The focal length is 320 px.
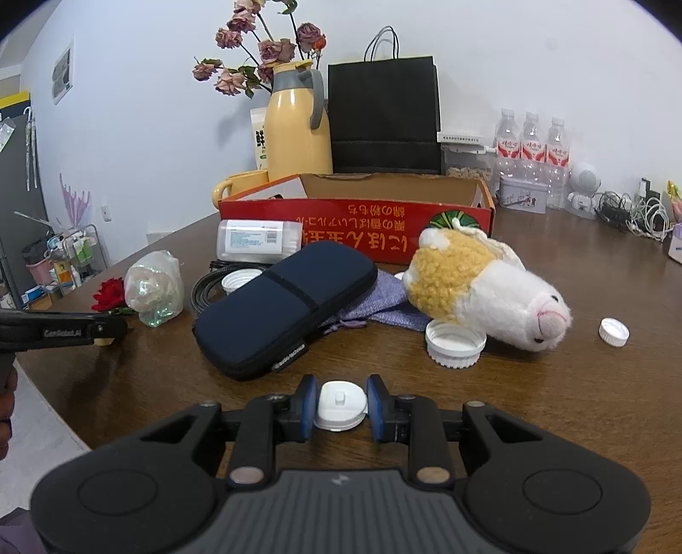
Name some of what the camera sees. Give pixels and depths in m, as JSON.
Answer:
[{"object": "white plastic cap", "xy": [340, 406], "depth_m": 0.127}, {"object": "open red box", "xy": [358, 230], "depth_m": 0.325}, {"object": "plush toy", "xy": [482, 289], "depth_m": 0.175}, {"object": "navy zip case", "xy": [281, 307], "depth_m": 0.208}]

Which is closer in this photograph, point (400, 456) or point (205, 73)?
point (400, 456)

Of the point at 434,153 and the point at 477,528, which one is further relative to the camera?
the point at 434,153

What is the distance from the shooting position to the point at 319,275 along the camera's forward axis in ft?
0.75

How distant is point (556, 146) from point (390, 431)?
75.6cm

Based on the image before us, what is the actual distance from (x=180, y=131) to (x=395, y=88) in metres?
0.80

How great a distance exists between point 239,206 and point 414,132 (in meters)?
0.44

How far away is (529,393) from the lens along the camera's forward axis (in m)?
0.17

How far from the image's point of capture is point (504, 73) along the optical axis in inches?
20.49

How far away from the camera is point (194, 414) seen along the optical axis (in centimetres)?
8.0

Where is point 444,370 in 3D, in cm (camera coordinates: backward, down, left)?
(-19.1, 4.0, -6.5)

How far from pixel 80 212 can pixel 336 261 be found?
201.4cm

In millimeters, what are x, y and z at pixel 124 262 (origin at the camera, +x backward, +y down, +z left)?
(-434, -75, 361)

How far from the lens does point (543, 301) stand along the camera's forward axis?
161 millimetres

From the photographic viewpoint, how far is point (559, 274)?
302 mm

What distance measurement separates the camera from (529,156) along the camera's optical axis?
1.851 feet

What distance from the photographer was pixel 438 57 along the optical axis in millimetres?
559

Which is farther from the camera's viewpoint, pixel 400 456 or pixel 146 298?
pixel 146 298
